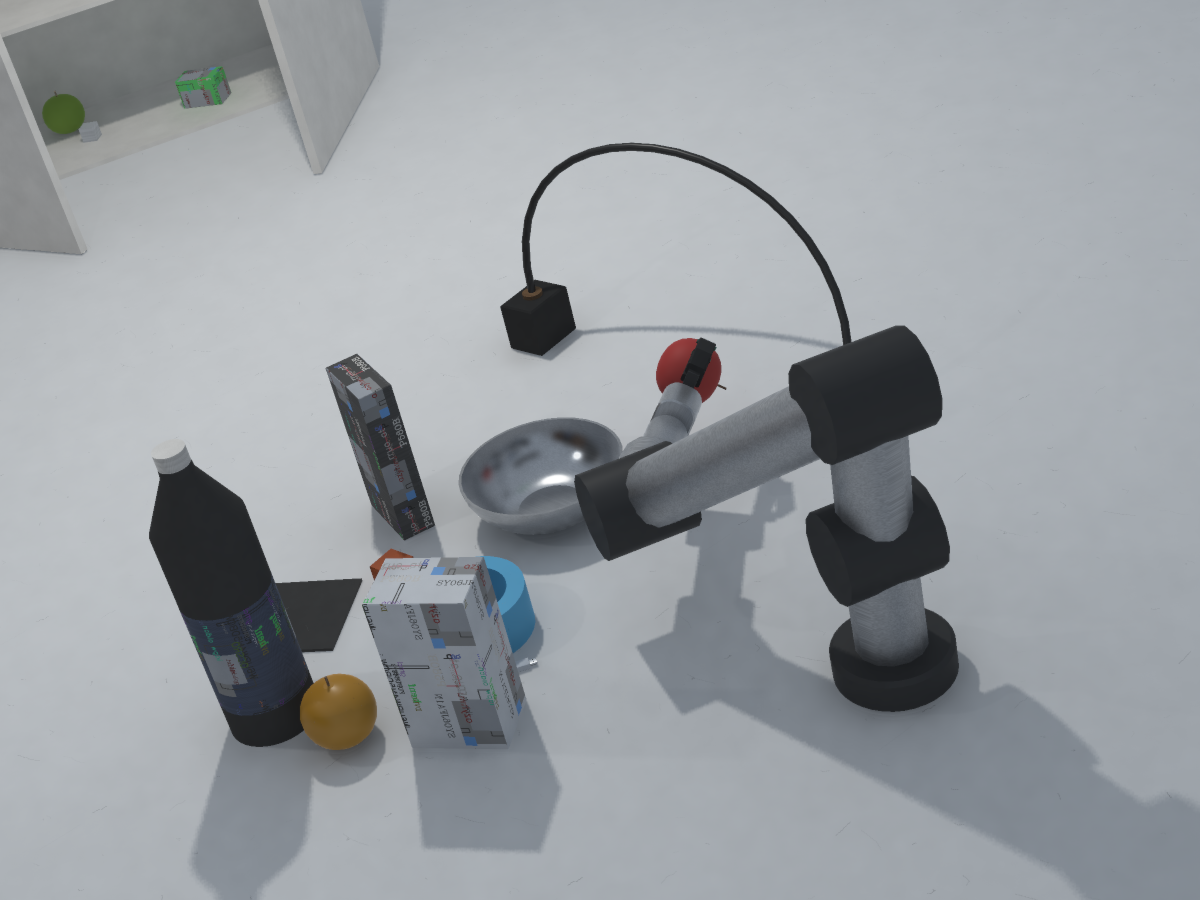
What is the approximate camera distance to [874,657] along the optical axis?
154.9 centimetres

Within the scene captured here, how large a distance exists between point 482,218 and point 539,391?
1.628ft

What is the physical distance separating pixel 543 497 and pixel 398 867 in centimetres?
51.4

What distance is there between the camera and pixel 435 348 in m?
2.24

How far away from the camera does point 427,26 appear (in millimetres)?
3218

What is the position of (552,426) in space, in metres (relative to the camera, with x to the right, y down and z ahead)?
(-0.051, -0.025, 1.948)

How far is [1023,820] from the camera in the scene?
142.3 centimetres

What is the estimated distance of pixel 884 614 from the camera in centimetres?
151.6

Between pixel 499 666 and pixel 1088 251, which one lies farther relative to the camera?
pixel 1088 251

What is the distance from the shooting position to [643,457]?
1639mm

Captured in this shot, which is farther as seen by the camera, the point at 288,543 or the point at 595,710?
the point at 288,543

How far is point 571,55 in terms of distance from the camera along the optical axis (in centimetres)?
296.3

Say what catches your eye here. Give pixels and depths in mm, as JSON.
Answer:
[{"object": "bottle", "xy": [228, 600], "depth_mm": 1588}]

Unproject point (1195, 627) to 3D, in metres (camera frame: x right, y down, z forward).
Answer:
(0.517, 0.154, 1.563)

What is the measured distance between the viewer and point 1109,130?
7.746 feet

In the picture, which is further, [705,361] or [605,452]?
[605,452]

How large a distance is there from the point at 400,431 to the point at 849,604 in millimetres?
566

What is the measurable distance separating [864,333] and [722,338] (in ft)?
0.55
